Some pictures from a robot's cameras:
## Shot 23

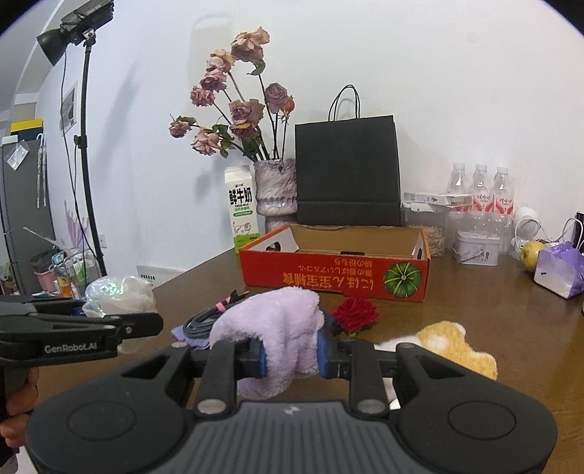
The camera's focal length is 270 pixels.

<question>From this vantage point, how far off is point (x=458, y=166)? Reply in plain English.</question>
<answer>Approximately 21.4 inches.</answer>
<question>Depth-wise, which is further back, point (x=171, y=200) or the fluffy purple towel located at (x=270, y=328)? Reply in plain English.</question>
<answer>Point (x=171, y=200) lies farther out.</answer>
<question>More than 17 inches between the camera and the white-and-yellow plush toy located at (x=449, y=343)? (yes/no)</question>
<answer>no</answer>
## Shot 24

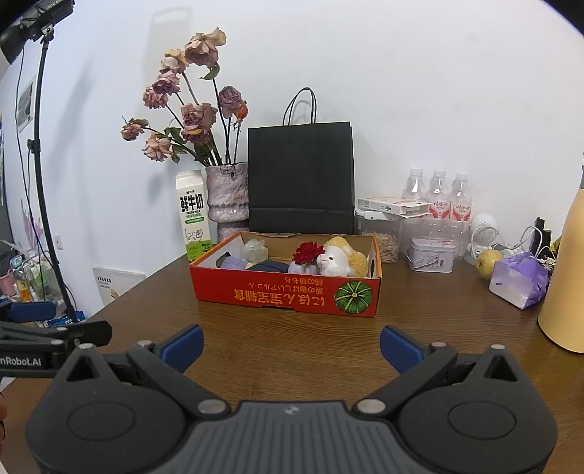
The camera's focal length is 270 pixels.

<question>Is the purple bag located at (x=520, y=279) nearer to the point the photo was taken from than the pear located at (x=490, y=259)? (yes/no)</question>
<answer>yes</answer>
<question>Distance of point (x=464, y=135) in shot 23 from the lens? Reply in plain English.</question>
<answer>Maybe 21.1 inches.</answer>
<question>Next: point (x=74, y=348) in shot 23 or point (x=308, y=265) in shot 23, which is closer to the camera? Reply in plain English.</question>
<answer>Point (x=74, y=348) in shot 23, by the look of it.</answer>
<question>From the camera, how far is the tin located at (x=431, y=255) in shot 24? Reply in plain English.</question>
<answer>The depth is 21.6 inches.</answer>
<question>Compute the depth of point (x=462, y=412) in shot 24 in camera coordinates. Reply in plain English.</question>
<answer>Estimated at 1.8 inches.</answer>
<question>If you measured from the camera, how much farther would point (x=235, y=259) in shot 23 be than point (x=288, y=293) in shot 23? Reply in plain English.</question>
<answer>Around 21.6 inches deeper.</answer>
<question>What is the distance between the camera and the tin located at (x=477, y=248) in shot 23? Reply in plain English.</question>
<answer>About 19.5 inches.</answer>
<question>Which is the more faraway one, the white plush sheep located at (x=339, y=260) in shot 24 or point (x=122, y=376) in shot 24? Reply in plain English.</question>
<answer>It's the white plush sheep located at (x=339, y=260) in shot 24.</answer>
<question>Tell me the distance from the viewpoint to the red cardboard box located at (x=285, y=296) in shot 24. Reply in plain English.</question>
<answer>Around 17.1 inches.</answer>
